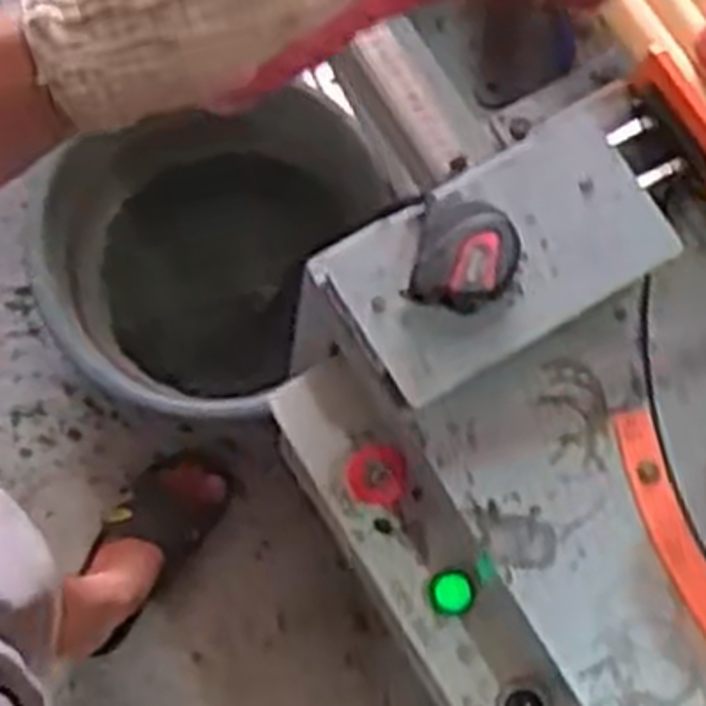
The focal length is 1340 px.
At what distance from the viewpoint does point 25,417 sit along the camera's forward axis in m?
1.48

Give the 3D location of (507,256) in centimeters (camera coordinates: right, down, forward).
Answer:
(9.1, -5.7, 79.1)

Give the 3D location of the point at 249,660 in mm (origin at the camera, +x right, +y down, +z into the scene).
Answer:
(-113, 336, 1471)

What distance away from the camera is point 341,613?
1.51m

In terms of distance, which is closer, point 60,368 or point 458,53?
point 458,53

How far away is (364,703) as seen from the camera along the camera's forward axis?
4.872 ft

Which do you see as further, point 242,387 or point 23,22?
point 242,387

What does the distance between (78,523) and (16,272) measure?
29.8 cm

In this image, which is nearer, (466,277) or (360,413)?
(466,277)

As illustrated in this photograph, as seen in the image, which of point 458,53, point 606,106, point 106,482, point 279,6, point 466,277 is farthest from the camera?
point 106,482

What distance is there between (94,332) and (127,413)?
107 millimetres

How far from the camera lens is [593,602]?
81.3cm

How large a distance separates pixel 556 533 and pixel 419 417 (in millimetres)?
110

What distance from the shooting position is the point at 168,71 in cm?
37.2

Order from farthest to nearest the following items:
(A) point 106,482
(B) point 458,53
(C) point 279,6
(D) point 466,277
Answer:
(A) point 106,482 > (B) point 458,53 > (D) point 466,277 > (C) point 279,6

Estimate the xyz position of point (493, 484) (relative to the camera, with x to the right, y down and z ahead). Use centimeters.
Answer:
(8.5, 7.9, 81.8)

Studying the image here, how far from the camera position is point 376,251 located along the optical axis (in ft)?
2.69

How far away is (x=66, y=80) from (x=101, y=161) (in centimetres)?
122.6

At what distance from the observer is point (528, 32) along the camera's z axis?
39.70 inches

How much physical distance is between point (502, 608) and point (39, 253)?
2.758 ft

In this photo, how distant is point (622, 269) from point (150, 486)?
0.78m

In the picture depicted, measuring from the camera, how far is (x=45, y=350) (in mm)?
1495

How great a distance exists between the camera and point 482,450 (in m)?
0.83
